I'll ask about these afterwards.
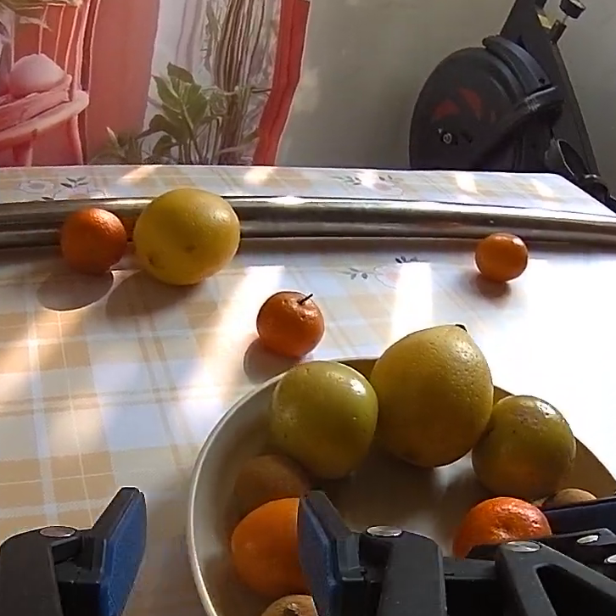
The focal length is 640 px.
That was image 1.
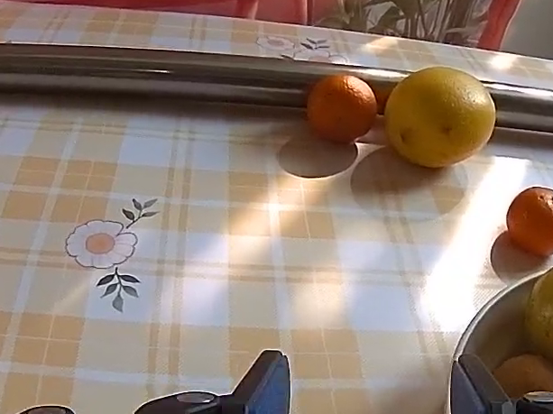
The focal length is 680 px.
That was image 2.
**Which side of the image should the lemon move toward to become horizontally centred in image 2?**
left

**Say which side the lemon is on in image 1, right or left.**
left

